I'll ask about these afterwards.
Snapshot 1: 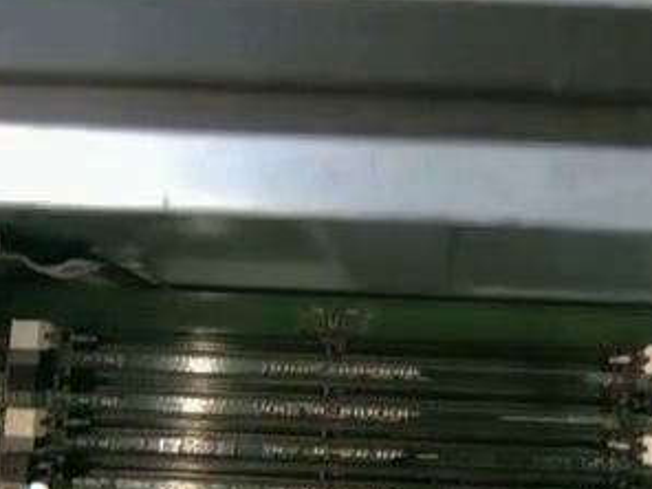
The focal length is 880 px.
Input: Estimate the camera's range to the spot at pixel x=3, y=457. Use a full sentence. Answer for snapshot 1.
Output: The camera sees the spot at pixel x=3, y=457 at a depth of 204 mm.
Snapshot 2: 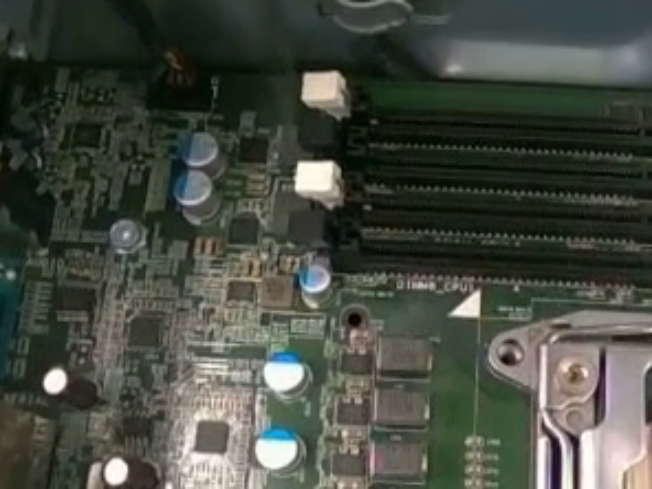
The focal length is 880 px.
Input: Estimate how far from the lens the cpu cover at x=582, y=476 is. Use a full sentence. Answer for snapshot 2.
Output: In camera coordinates, the cpu cover at x=582, y=476 has a depth of 160 mm.
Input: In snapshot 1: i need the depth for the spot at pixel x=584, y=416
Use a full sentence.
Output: By my estimate, the spot at pixel x=584, y=416 is 205 mm from the camera.
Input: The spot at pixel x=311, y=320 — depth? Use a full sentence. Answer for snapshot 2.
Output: The range from the camera to the spot at pixel x=311, y=320 is 181 mm.
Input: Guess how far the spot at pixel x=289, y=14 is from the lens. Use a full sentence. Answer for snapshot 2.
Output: The distance from the camera to the spot at pixel x=289, y=14 is 185 mm.
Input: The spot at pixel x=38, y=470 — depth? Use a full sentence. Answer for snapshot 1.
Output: The camera is separated from the spot at pixel x=38, y=470 by 209 mm.
